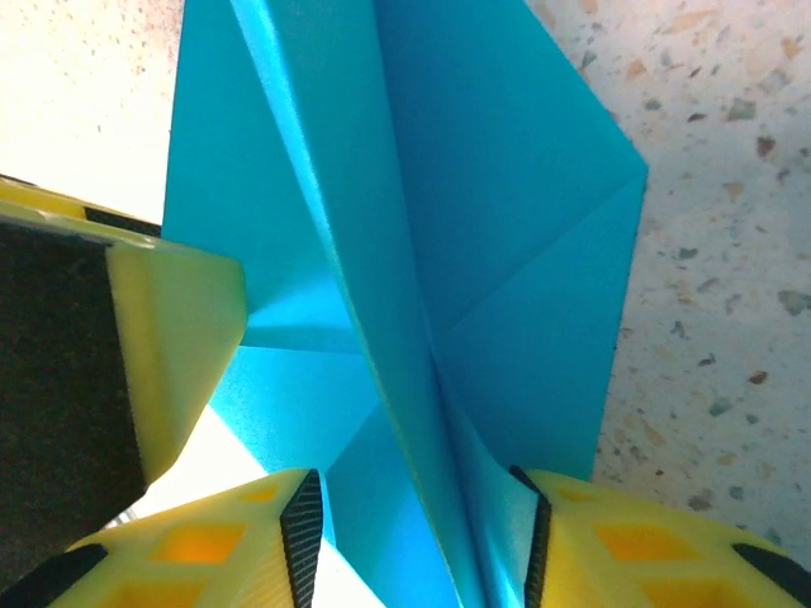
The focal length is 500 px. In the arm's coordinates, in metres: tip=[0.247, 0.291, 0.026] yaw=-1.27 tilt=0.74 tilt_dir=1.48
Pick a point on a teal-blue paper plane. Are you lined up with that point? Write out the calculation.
Teal-blue paper plane: at (421, 189)
Where the gripper would land if it went straight down: (428, 484)
Offset right in the picture: about -0.008 m
Offset up in the picture: about 0.056 m
Picture right, in the arm's axes = (cos(yaw), sin(yaw)) = (cos(-1.27), sin(-1.27)) = (0.296, -0.955)
Picture up, in the arm's axes = (-sin(yaw), cos(yaw)) = (0.955, 0.296)
Move = offset right * picture right + offset up * picture up = -0.008 * (0.296, -0.955) + 0.056 * (0.955, 0.296) = (0.051, 0.024) m
New position = tip + move = (0.247, 0.291) + (0.051, 0.024) = (0.298, 0.315) m
Length of the move = sqrt(0.051^2 + 0.024^2) = 0.056 m
Lined up (within 0.02 m)? 0.056 >= 0.02, so no
